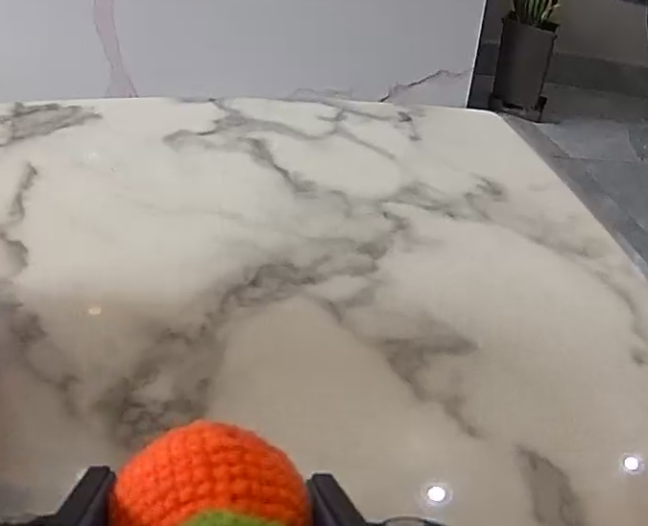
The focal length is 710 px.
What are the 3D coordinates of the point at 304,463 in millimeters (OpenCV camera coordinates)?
(-4, 52, 184)

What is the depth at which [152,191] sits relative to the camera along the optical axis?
0.292 meters

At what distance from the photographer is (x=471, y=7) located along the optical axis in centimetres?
141.2

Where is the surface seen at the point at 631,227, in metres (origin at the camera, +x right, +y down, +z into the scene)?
(0.566, -0.071, 1.237)

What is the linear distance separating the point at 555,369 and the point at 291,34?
1.238m

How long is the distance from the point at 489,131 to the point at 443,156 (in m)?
0.058

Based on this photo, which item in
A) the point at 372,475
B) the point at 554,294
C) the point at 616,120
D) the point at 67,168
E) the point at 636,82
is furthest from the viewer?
the point at 636,82

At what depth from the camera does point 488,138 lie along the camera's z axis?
15.20 inches

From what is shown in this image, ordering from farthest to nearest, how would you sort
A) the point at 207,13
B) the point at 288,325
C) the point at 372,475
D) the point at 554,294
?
the point at 207,13 > the point at 554,294 > the point at 288,325 > the point at 372,475

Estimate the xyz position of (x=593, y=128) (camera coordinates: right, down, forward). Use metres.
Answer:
(0.652, -0.326, 1.625)

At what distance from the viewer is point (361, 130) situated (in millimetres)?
371

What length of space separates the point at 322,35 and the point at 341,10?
64 mm

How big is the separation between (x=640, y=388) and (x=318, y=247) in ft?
0.421

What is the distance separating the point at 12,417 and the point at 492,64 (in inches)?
64.07

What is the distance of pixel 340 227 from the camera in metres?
0.285

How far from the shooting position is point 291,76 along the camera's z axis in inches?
55.67

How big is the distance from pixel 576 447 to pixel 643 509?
2.8cm

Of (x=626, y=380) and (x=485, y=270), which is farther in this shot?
(x=485, y=270)

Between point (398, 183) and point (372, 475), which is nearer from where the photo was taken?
point (372, 475)

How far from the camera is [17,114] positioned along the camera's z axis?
1.133 feet

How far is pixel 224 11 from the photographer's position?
1.305 meters

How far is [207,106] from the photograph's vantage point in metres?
0.374

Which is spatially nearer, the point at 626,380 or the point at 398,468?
the point at 398,468
